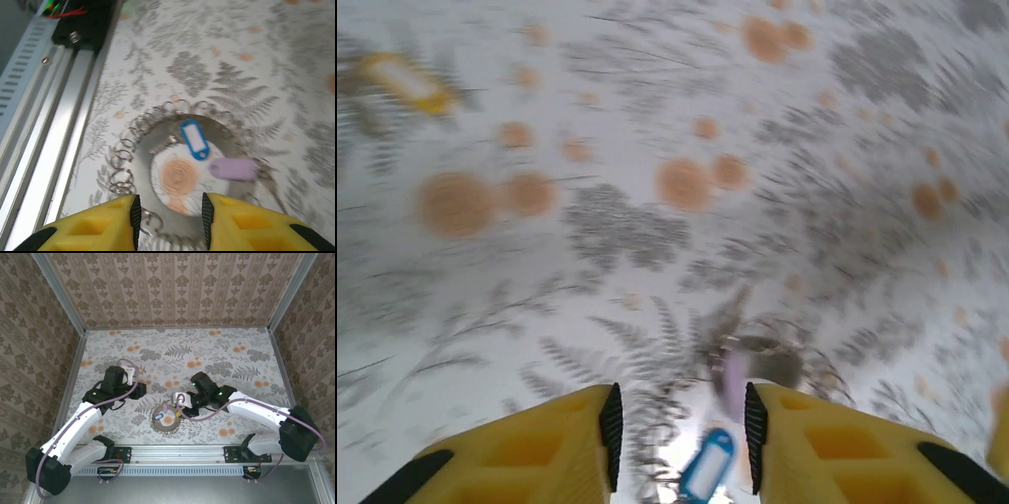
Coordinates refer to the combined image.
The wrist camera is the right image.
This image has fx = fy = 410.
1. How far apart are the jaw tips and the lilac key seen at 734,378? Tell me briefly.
Looks like 19.1 cm.
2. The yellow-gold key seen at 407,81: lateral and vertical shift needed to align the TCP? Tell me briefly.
Just 16.1 cm left and 5.9 cm up.
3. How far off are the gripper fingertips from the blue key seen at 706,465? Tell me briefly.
Approximately 18.7 cm.
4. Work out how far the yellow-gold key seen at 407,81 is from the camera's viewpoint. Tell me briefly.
About 23.7 cm from the camera.
